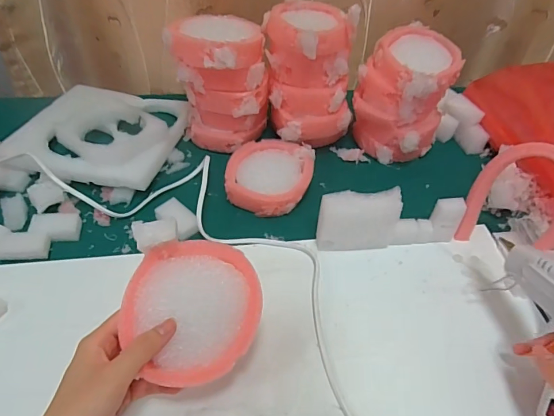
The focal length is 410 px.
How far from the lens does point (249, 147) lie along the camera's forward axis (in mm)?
507

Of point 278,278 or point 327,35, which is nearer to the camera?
point 278,278

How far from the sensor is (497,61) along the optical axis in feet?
2.458

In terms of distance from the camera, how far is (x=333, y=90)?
493 millimetres

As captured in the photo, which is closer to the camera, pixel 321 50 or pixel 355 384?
pixel 355 384

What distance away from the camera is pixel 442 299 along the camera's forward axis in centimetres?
39.6

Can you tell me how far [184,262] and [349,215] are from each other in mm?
165

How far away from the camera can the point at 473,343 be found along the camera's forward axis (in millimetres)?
367

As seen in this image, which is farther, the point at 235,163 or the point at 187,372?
the point at 235,163

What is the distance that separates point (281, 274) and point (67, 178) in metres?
0.263

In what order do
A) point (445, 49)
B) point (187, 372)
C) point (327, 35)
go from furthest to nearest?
point (445, 49), point (327, 35), point (187, 372)

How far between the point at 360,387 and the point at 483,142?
0.379 metres

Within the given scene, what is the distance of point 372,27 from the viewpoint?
0.639 meters

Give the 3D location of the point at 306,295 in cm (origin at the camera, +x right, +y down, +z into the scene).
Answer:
(2.7, 8.1, 38.2)

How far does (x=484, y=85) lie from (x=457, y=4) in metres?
0.186

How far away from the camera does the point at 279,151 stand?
504 mm

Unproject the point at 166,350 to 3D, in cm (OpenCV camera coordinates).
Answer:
(-7.7, 10.0, 29.1)

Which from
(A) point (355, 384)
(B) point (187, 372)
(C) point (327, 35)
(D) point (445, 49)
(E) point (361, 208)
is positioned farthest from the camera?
(D) point (445, 49)

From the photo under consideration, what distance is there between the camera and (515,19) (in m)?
0.696

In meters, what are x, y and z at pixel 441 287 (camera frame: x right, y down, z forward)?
(0.161, 0.078, 0.405)

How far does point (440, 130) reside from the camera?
0.558 metres

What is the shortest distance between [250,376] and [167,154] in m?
0.290

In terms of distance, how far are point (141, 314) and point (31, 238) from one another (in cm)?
19.7
